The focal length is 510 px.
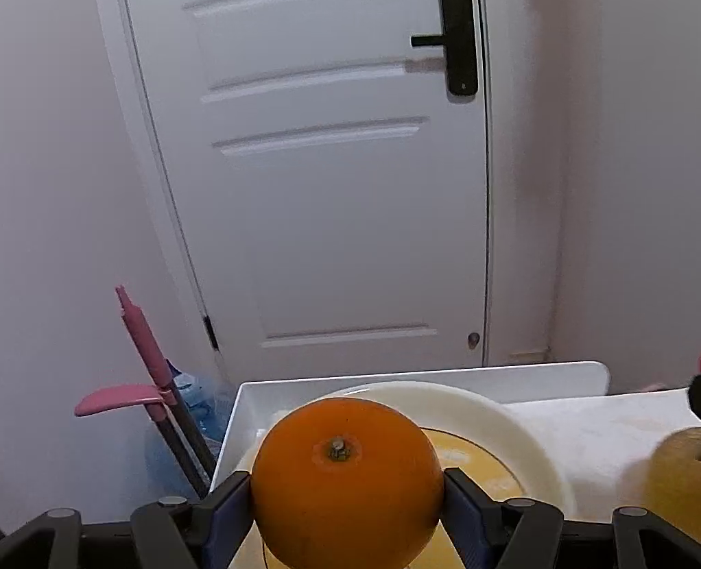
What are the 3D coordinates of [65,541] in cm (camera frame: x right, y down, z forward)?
(-5.3, 4.5, 7.4)

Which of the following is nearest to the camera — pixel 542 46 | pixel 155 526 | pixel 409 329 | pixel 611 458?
pixel 155 526

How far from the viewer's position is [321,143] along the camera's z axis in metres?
1.150

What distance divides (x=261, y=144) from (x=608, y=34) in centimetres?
78.1

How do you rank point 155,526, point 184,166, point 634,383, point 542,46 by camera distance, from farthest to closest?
point 184,166 > point 542,46 > point 634,383 > point 155,526

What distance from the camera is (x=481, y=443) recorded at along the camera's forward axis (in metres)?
0.325

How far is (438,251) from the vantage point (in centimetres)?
127.7

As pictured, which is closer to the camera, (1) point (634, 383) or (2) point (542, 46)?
(1) point (634, 383)

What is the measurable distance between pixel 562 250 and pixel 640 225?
46.0cm

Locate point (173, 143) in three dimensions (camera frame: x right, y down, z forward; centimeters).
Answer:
(-41.7, -34.8, 114.8)

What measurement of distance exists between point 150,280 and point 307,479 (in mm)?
1191

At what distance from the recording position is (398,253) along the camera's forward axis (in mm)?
1286

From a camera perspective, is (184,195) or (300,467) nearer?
(300,467)

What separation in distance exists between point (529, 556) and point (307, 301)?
1297 mm

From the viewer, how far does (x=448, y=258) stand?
1.284 metres

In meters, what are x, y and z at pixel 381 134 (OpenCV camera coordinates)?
(0.070, -0.345, 1.132)

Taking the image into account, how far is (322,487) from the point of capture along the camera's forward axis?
119mm

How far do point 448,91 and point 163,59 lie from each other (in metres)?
0.643

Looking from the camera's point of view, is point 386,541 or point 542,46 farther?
point 542,46

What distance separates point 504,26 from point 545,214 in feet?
1.564

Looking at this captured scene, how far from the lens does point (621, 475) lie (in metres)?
0.293

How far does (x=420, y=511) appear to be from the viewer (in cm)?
12.3

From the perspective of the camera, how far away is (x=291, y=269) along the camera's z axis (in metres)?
1.315
